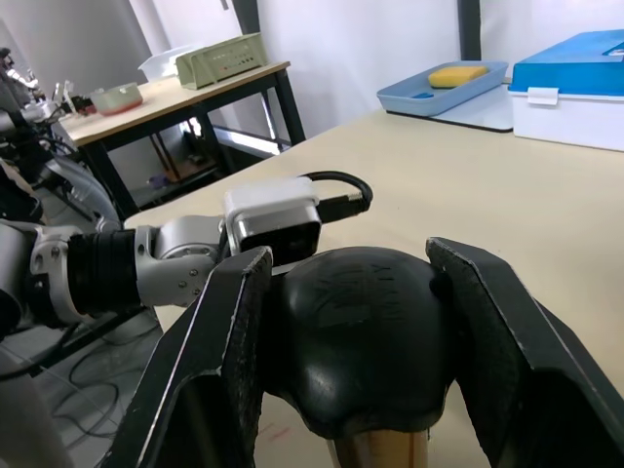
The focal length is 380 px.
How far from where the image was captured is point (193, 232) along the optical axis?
284mm

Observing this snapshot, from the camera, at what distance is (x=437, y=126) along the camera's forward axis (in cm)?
64.7

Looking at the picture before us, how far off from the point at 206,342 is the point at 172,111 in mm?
1279

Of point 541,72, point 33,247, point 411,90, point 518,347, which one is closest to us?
point 518,347

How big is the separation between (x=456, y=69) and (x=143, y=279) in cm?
72.0

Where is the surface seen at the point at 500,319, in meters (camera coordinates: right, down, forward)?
(0.031, 0.014, 0.062)

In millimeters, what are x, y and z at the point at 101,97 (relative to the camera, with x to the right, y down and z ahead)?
(-742, -477, 1347)

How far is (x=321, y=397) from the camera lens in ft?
0.220

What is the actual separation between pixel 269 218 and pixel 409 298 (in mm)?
125

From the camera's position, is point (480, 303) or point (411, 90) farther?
point (411, 90)

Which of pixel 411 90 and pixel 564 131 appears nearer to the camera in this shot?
pixel 564 131

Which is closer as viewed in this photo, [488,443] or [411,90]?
[488,443]

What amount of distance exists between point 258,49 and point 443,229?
1227mm

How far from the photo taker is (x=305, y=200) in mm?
198

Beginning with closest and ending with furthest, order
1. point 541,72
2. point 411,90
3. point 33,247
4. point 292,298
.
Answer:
point 292,298
point 33,247
point 541,72
point 411,90

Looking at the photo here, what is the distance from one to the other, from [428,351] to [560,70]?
518mm

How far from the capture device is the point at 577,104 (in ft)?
1.467

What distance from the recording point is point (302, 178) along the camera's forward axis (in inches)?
8.16

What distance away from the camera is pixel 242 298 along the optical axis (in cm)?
7.0

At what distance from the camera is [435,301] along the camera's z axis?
0.077m

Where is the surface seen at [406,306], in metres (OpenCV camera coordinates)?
(0.018, 0.014, 0.074)

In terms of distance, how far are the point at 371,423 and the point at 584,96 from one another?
512 mm

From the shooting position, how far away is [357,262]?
85 mm
